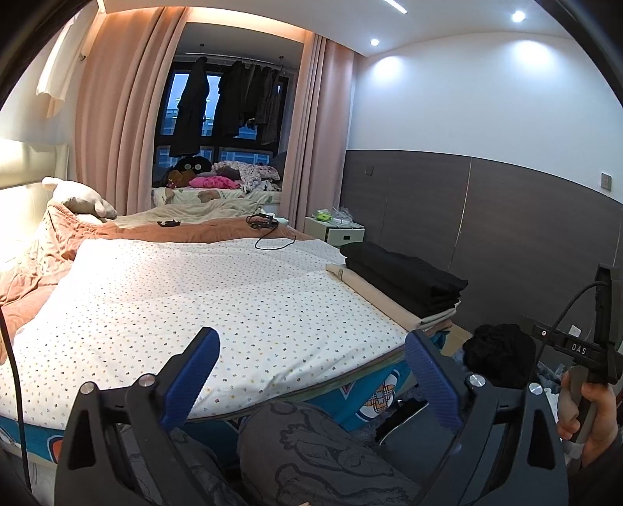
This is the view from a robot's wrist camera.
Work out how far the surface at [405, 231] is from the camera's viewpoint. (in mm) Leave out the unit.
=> 1771
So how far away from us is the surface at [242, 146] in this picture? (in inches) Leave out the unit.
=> 93.5
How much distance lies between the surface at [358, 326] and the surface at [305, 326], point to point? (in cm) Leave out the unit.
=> 13.0
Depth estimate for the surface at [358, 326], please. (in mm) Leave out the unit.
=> 559
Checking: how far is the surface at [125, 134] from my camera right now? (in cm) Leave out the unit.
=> 113.0
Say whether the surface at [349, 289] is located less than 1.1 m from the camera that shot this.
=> yes
